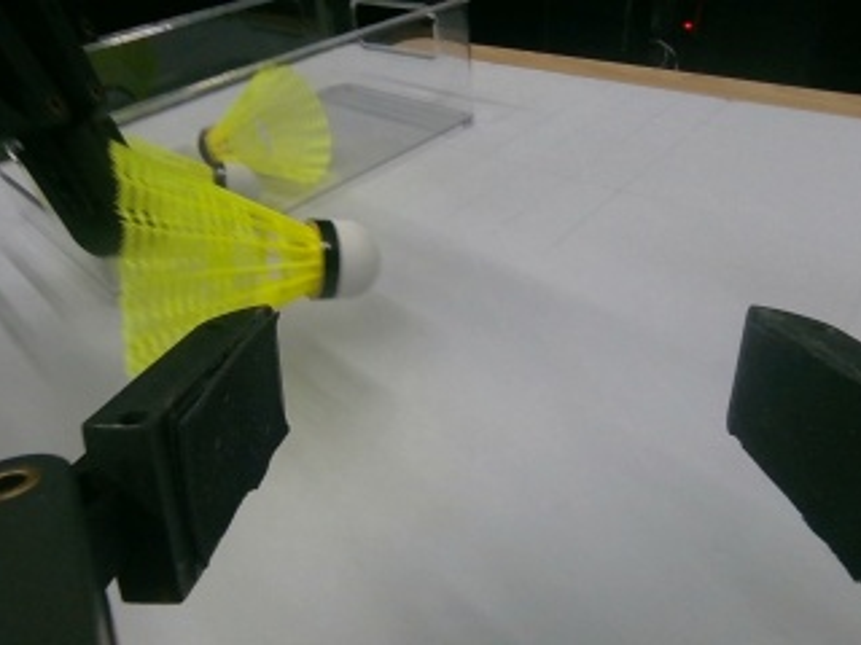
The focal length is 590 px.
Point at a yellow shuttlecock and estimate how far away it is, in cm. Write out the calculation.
Position in the image: (267, 135)
Edge pixels: (259, 172), (283, 68)
Apparent span = √((283 - 259)² + (172 - 68)²) = 107 px
Real span ≈ 5.1 cm
Depth = focal length × real span / apparent span = 590 × 5.1 / 107 = 28.1 cm
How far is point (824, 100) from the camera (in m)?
0.400
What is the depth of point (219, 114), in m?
0.260
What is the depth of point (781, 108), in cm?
36.3
